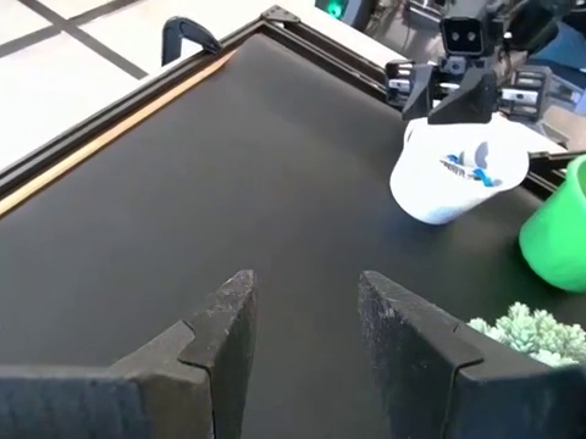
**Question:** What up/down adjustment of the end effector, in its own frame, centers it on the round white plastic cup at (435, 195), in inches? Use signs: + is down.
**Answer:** 3.2

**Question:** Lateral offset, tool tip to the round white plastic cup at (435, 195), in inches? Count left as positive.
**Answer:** -7.5

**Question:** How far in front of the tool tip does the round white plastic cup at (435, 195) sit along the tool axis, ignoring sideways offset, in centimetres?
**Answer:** 38.5

